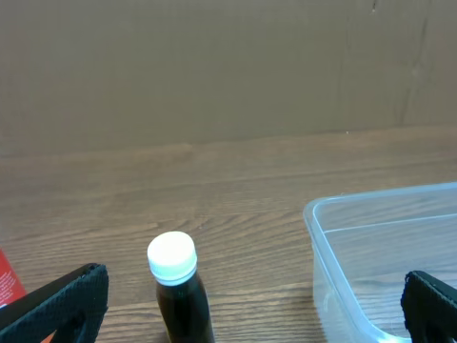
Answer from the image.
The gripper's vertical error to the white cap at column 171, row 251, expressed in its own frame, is 5.4 centimetres down.
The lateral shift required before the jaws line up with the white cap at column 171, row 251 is 5.1 centimetres to the left.
